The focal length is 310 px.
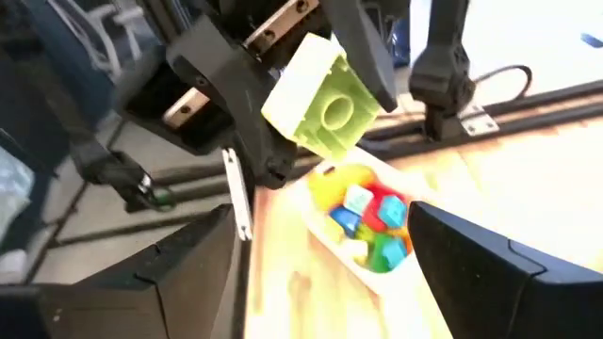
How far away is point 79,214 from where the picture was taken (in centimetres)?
202.0

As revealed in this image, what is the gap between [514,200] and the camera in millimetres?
448

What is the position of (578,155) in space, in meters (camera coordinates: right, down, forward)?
(0.433, -0.018, 0.472)

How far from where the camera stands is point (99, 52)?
2.422 m

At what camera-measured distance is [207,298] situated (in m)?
0.080

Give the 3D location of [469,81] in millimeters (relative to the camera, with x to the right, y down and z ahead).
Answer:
(260, -132, 466)

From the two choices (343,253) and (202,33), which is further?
(343,253)

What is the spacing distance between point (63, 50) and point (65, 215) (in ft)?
4.185

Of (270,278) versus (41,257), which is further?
(41,257)

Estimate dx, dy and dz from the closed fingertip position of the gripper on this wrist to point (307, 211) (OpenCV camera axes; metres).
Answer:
(0.002, 0.047, 0.348)

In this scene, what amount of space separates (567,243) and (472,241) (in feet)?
1.445

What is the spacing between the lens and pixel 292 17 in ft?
0.476

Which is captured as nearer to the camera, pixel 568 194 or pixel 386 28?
pixel 386 28

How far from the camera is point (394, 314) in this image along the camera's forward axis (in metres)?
0.384

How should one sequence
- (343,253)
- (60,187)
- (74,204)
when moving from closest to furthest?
(343,253) < (74,204) < (60,187)

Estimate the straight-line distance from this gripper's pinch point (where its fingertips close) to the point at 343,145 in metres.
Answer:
0.027

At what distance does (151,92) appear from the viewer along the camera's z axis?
6.48 inches

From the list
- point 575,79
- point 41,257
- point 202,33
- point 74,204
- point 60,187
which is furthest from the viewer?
point 60,187

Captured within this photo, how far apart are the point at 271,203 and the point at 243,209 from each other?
5.7cm

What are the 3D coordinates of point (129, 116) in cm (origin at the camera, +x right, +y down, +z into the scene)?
(-8.7, -2.6, 15.6)

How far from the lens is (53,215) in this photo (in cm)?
207.9

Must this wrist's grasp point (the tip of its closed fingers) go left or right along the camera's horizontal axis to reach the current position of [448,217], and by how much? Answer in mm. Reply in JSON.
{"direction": "right", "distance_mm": 35}

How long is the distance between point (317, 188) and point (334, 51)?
378mm

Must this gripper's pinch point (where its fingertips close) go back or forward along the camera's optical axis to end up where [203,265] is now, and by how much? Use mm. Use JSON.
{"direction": "back", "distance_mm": 32}

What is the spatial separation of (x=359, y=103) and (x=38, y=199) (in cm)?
268.2

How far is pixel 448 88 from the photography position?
45.1cm

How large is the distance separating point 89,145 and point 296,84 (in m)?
0.553
